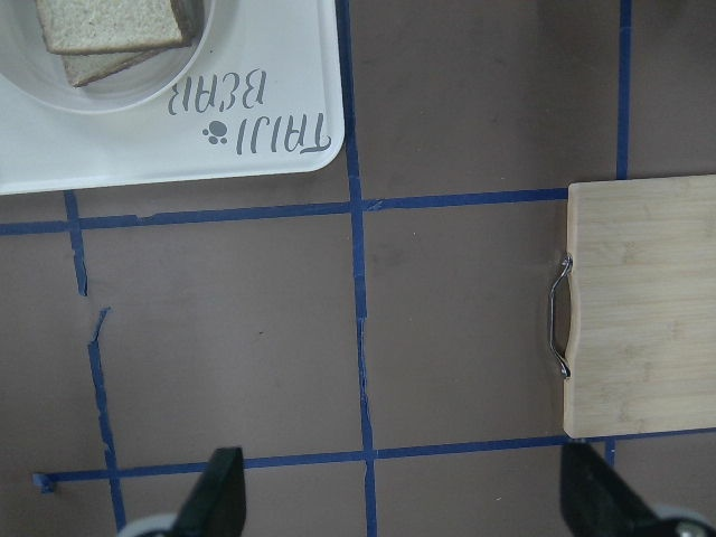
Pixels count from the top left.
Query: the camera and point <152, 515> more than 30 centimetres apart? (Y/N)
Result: Y
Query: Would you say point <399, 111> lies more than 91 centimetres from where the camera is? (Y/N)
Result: N
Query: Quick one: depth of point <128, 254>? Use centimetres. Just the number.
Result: 45.3
